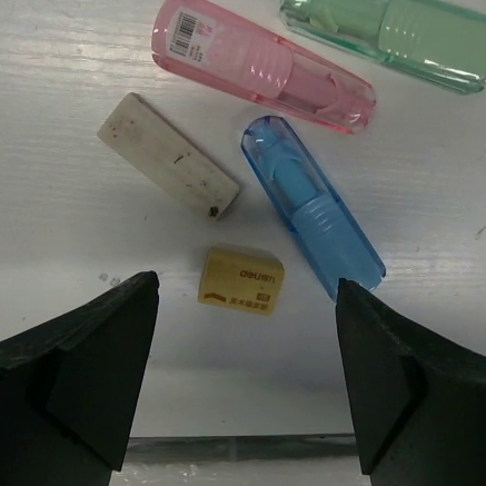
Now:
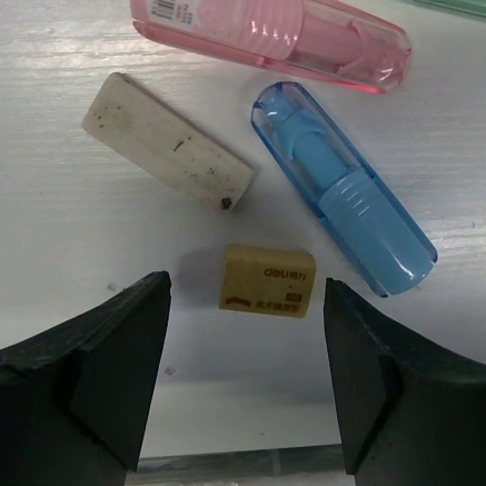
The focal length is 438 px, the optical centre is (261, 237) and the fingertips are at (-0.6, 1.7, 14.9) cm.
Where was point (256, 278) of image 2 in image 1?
[233, 278]
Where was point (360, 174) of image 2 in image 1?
[327, 197]
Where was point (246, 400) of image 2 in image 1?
[212, 389]
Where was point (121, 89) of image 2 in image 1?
[136, 107]
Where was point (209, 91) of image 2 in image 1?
[208, 116]
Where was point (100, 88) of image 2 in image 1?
[118, 104]
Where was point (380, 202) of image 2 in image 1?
[342, 223]
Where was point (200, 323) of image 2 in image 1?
[179, 314]
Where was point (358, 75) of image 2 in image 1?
[332, 117]
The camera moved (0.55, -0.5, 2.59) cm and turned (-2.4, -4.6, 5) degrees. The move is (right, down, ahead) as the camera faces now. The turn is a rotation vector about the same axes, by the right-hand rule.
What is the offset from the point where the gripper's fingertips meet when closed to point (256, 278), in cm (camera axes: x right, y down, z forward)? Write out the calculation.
Match in image 1: (233, 278)
Lens distortion: small
Without the rotation = (233, 278) rotated by (2.4, 4.6, -5) degrees = (271, 260)
Parallax in y = 260 - 278 = -18 px
Pixels from centre = 260 - 237 = 23 px
Depth = (focal length · move down - pixels from centre · move ahead) / parallax = (438 · (-0.5) - 23 · 2.59) / (-18) = (-219 - 59.57) / (-18) = -278.57 / (-18) = 15.5 cm
Right of the camera = (x - centre x) · depth / focal length = (256 - 261) · 15.5 / 438 = -0.2 cm
Down from the camera = (y - centre y) · depth / focal length = (278 - 237) · 15.5 / 438 = 1.5 cm
From the fingertips = (right, down, depth) - fingertips = (-0.2, 1.5, 15.5) - (-0.6, 1.7, 14.9) = (0.4, -0.2, 0.6) cm
Would closing now pinch that exact spot? maybe
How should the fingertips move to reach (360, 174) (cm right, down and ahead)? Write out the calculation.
Match in image 1: (327, 197)
Lens distortion: small
Without the rotation = (327, 197) rotated by (2.4, 4.6, -5) degrees = (359, 170)
Parallax in y = 170 - 174 = -4 px, too small to triangulate
Estimated depth ≈ 14.2 cm
Right of the camera = (x - centre x) · depth / focal length = (360 - 261) · 14.2 / 438 = 3.2 cm
Down from the camera = (y - centre y) · depth / focal length = (174 - 237) · 14.2 / 438 = -2.0 cm
From the fingertips = (right, down, depth) - fingertips = (3.2, -2.0, 14.2) - (-0.6, 1.7, 14.9) = (3.8, -3.7, -0.7) cm
Would closing now pinch that exact spot? no
